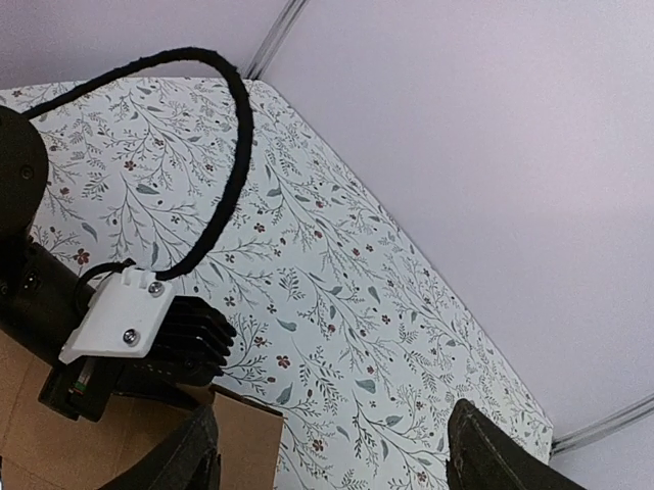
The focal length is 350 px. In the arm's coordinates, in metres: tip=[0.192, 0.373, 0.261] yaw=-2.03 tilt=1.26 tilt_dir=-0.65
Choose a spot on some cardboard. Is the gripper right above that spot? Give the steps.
Cardboard: at (250, 438)
Where the gripper would land: (223, 461)
Error right in the picture ~ 0.016 m
Error up in the picture ~ 0.018 m
Picture right, in the arm's axes = (cos(yaw), sin(yaw)) = (cos(-2.03), sin(-2.03)) = (-0.443, -0.896)
Picture up, in the arm's axes = (-sin(yaw), cos(yaw)) = (0.896, -0.443)
Move = error right * picture right + error up * picture up = 0.016 * (-0.443, -0.896) + 0.018 * (0.896, -0.443) = (0.009, -0.022) m
New position = tip + move = (0.192, 0.373) + (0.009, -0.022) = (0.201, 0.351) m
Length of the move = sqrt(0.009**2 + (-0.022)**2) = 0.024 m
Lined up (within 0.02 m)? 0.024 >= 0.02, so no
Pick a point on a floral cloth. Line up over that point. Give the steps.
Floral cloth: at (358, 342)
Where the gripper would land: (223, 461)
Error right in the picture ~ 0.203 m
Error up in the picture ~ 0.202 m
Picture right, in the arm's axes = (cos(yaw), sin(yaw)) = (cos(-2.03), sin(-2.03)) = (-0.443, -0.896)
Picture up, in the arm's axes = (-sin(yaw), cos(yaw)) = (0.896, -0.443)
Move = error right * picture right + error up * picture up = 0.203 * (-0.443, -0.896) + 0.202 * (0.896, -0.443) = (0.091, -0.271) m
New position = tip + move = (0.192, 0.373) + (0.091, -0.271) = (0.283, 0.102) m
Length of the move = sqrt(0.091**2 + (-0.271)**2) = 0.286 m
Already lined up (within 0.02 m)? 0.286 >= 0.02, so no
